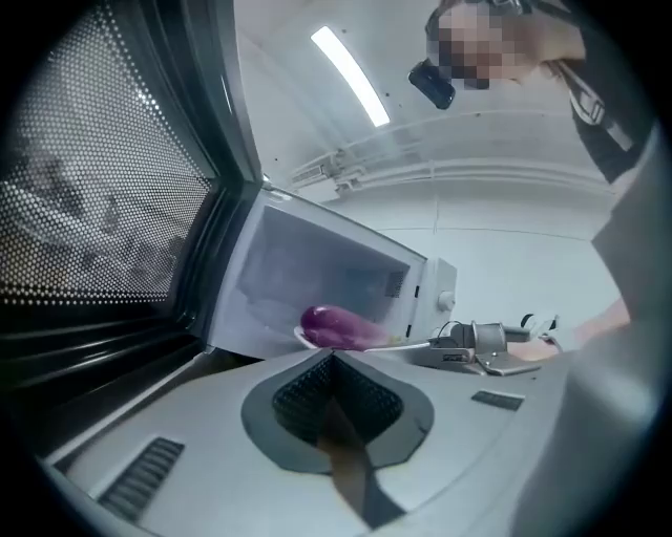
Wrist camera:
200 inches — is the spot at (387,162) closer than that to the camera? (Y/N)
Y
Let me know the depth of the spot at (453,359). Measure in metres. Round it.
0.12 metres
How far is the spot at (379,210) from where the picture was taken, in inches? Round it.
104 inches
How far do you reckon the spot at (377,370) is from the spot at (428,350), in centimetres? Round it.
10 centimetres
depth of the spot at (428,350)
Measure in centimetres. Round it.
13 centimetres
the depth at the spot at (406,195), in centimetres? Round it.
243 centimetres
